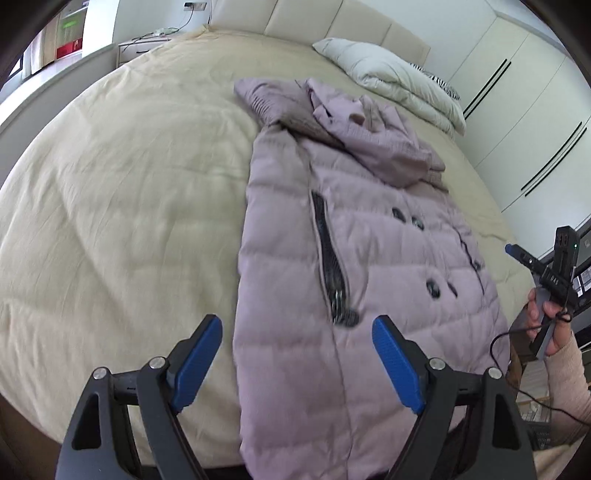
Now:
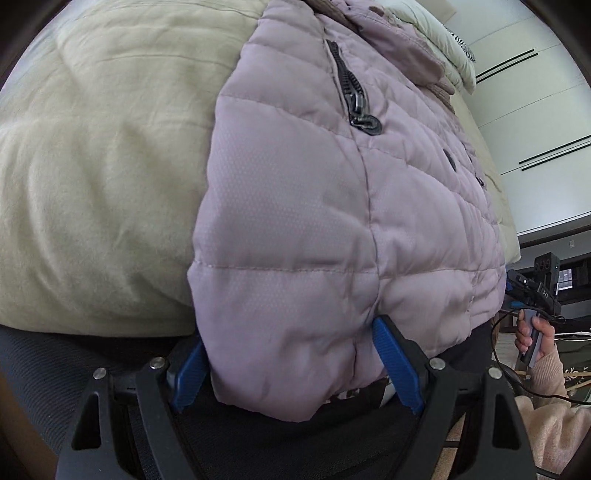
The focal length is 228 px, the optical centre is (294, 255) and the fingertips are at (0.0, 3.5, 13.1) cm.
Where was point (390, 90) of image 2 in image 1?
[374, 243]
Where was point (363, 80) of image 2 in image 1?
[345, 258]
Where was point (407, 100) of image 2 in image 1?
[392, 243]
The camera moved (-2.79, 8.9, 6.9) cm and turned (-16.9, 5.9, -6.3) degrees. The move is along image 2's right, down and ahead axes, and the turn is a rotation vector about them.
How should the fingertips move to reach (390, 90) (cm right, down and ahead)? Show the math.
Match in image 1: (374, 243)
Lens distortion: too large to triangulate
Estimated depth ≈ 15.2 cm
Right of the camera ≈ 8.7 cm
Down from the camera ≈ -14.9 cm
Offset = (right, down, depth) - fingertips = (8.7, -14.9, 15.2) - (0.0, 3.5, 13.1) = (8.7, -18.4, 2.1) cm
Between the fingers? no
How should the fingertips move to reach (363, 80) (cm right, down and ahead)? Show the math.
Match in image 1: (345, 258)
Lens distortion: too large to triangulate
Estimated depth ≈ 13.1 cm
Right of the camera ≈ 5.3 cm
Down from the camera ≈ -13.5 cm
Offset = (right, down, depth) - fingertips = (5.3, -13.5, 13.1) - (0.0, 3.5, 13.1) = (5.3, -17.0, 0.0) cm
Between the fingers? no
